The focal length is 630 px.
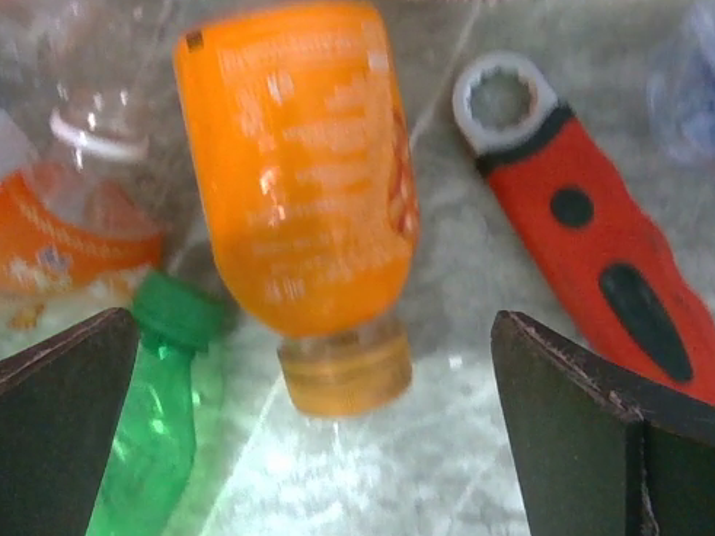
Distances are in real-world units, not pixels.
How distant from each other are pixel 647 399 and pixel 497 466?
133 mm

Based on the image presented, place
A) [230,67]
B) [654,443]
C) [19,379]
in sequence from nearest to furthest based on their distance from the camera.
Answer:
[654,443], [19,379], [230,67]

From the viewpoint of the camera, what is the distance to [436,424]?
218 mm

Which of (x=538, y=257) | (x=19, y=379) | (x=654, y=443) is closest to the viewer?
(x=654, y=443)

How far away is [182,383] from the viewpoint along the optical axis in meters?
0.213

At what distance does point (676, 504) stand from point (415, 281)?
148mm

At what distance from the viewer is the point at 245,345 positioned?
23.1 centimetres

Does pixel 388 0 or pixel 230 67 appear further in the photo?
pixel 388 0

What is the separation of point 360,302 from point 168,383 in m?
0.077

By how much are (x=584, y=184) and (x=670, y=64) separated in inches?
1.90

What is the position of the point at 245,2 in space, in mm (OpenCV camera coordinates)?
(-41, -97, 226)

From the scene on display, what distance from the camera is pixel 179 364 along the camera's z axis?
0.211 m

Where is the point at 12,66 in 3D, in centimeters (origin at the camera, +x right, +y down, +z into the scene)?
(-11.3, -6.6, 19.9)

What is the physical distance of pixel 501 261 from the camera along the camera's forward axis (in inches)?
8.35

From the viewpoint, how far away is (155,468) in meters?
0.204

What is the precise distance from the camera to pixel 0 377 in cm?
9.8

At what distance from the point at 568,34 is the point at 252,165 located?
11.7 cm

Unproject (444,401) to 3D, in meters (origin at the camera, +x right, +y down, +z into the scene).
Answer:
(0.029, 0.045, 0.217)

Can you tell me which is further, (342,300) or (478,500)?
(478,500)

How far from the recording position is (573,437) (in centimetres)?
10.1

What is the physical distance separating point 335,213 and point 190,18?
11.8 centimetres

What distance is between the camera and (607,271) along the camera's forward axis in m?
0.191

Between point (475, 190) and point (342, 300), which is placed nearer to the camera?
point (342, 300)
